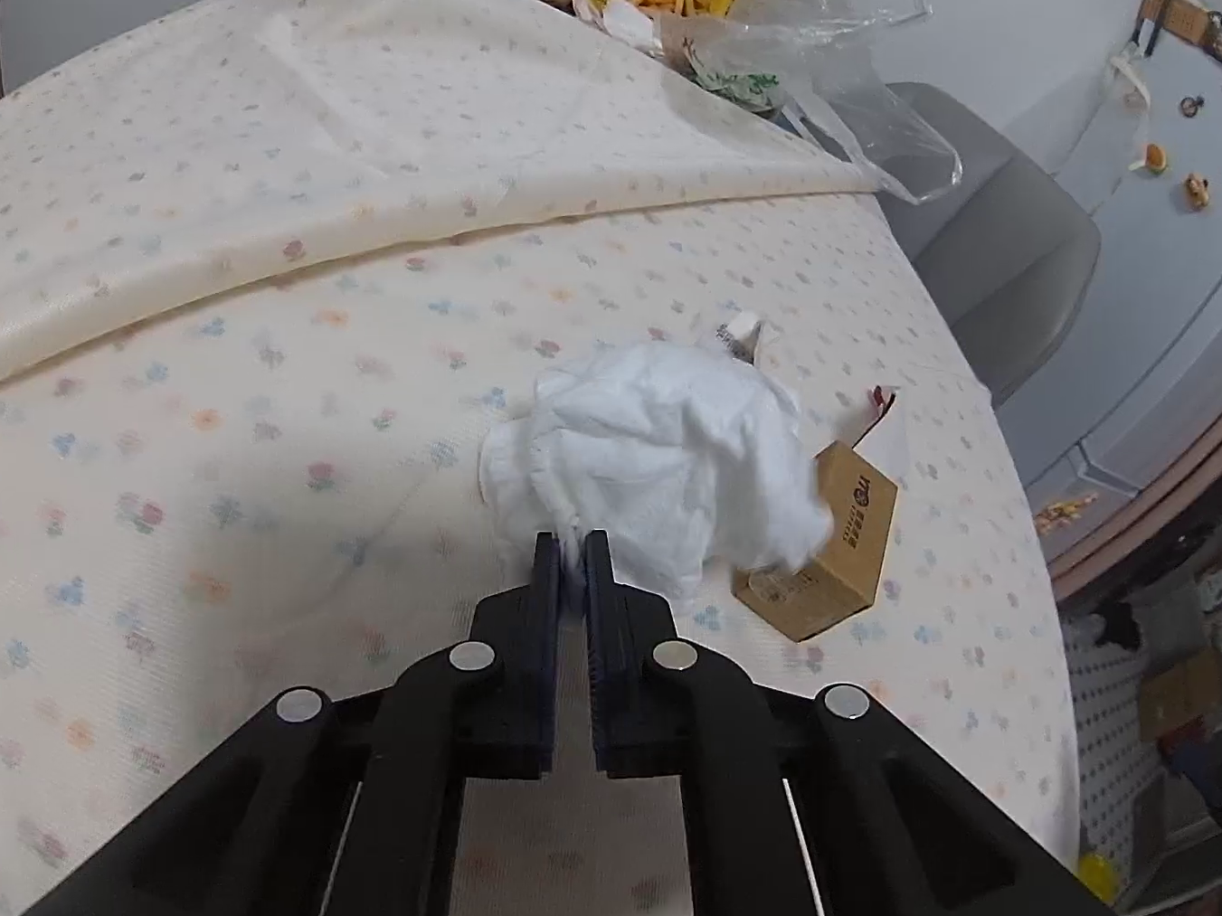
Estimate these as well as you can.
For the log: distance between the small brown carton at (809,599) and the white tissue at (674,448)? Give it in mm. Roughly is fine. Digits only.
Answer: 53
How wide does the white tissue at (674,448) measure? Give it in mm. Roughly is fine. Digits only.
Answer: 74
